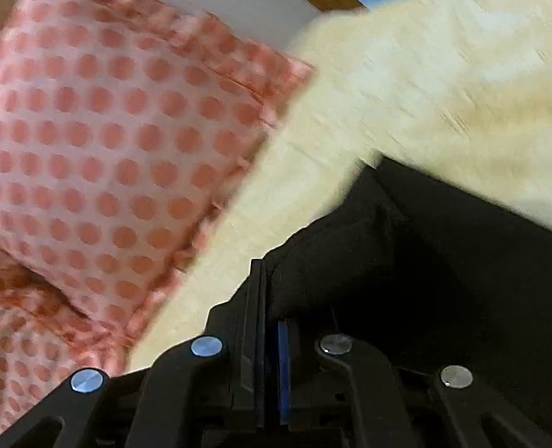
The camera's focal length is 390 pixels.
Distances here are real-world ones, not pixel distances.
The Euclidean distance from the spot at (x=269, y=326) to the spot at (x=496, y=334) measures 86 mm.
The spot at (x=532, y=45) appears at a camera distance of 154 mm.
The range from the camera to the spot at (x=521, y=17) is 165 mm.
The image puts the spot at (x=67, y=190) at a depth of 397 mm.
